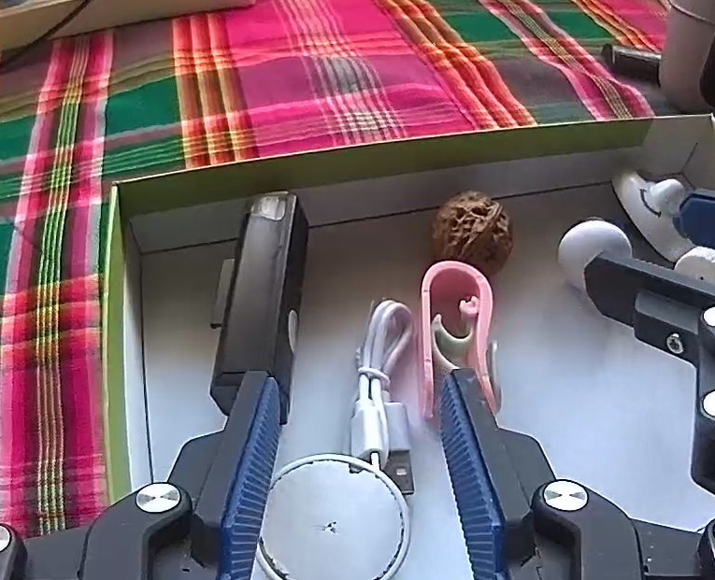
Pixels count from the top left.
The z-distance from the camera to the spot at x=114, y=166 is 8.6 inches.
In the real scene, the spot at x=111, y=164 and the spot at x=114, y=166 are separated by 0.1 inches, point to point.
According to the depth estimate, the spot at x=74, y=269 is 7.3 inches from the camera.
